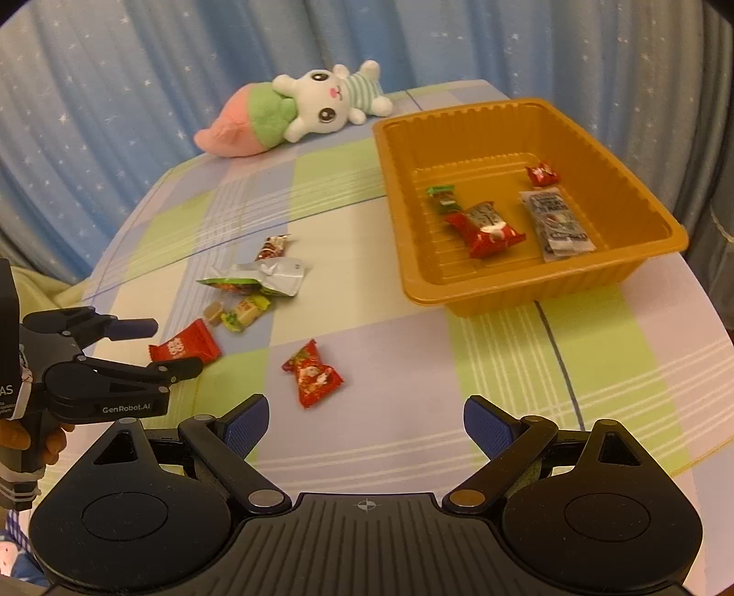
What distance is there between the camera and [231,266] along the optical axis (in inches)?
13.29

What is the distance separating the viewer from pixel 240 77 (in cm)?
65.0

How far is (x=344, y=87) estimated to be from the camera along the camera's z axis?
483 mm

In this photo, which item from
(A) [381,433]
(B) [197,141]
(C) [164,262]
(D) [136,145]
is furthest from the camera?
(D) [136,145]

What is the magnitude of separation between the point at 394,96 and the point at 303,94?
218mm

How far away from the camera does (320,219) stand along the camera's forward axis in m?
0.373

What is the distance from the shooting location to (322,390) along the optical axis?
0.234 m

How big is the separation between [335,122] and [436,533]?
1.923 ft

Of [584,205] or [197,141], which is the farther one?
[197,141]

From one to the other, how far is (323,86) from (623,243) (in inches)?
19.25

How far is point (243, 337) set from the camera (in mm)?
297

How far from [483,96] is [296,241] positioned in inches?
18.10

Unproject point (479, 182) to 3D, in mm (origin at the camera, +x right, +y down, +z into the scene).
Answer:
(124, -147, 341)

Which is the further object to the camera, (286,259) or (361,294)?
(286,259)

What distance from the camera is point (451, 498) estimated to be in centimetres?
5.7

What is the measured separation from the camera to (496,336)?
23.3 centimetres

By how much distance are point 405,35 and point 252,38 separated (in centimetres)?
35.9

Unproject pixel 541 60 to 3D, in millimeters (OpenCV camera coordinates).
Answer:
(444, -649, 602)

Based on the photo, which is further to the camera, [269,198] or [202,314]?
[269,198]

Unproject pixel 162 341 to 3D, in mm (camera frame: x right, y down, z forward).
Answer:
(-221, 27, 326)

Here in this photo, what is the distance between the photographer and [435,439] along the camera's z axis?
0.663 ft

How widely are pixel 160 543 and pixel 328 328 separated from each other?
240 mm

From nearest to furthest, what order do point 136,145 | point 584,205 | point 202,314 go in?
1. point 584,205
2. point 202,314
3. point 136,145
